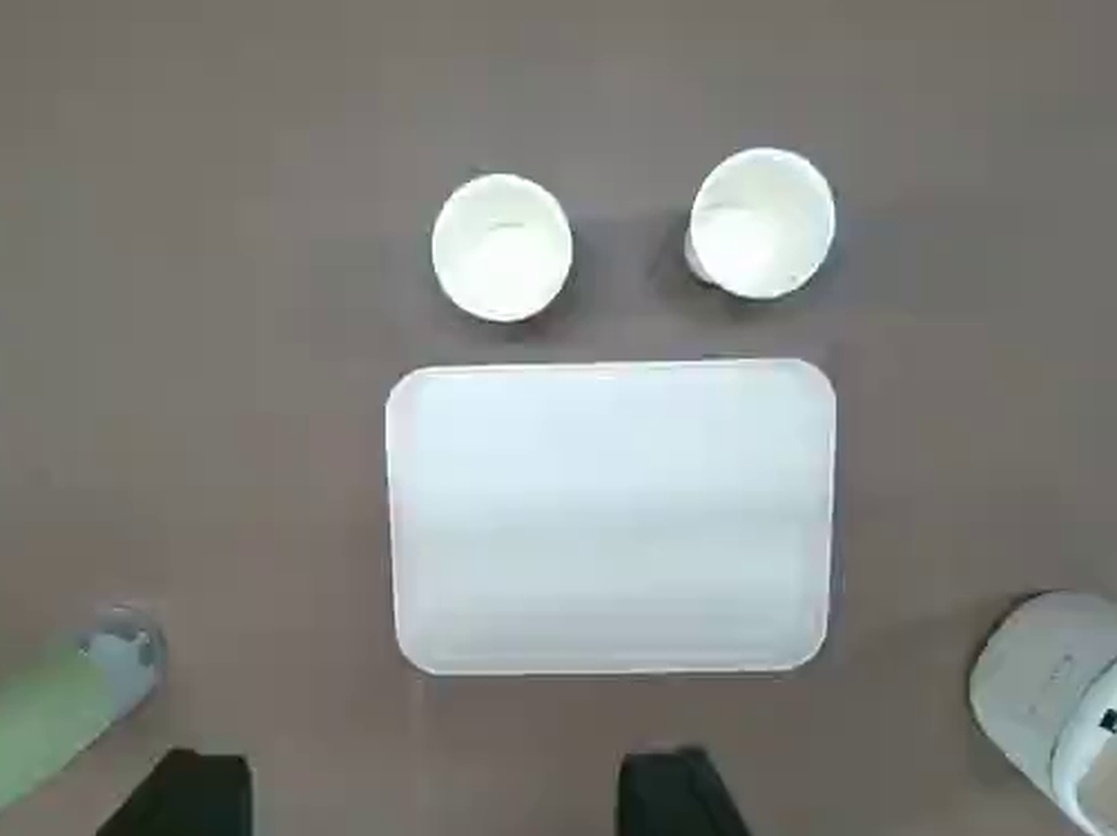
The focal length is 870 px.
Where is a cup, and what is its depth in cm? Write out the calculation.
Location: (500, 241)
Opposite edges: (469, 313), (534, 183)
Size in pixels = sqrt((534 - 469)^2 + (313 - 183)^2) = 145 px
Actual size: about 8.0 cm
Depth = focal length * actual size / size in pixels = 870 * 8.0 / 145 = 48.0 cm
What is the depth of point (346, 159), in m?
0.58
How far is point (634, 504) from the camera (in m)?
0.60
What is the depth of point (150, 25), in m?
0.57
